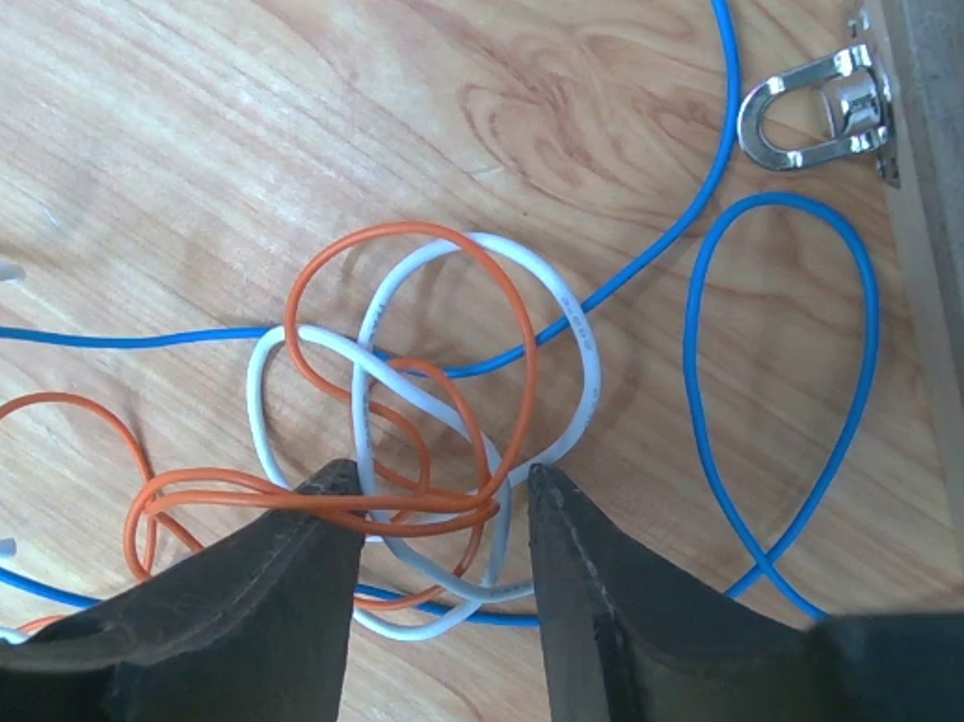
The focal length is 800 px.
Please report the left/right offset of the metal latch located at x=847, y=77 from the gripper.
55 mm to the right
What's the camera's distance to the metal latch located at x=847, y=77?
107 mm
